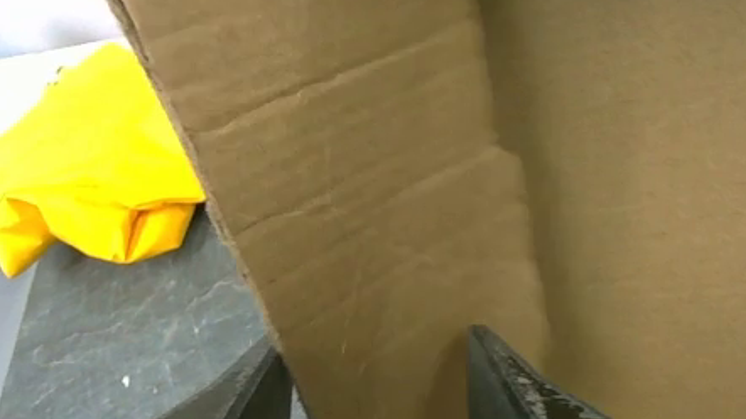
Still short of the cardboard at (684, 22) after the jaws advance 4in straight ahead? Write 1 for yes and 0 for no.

0

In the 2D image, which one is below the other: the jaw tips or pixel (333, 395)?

pixel (333, 395)

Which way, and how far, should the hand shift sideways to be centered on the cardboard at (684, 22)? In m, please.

right: 0.064m

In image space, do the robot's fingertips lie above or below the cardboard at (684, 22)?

below

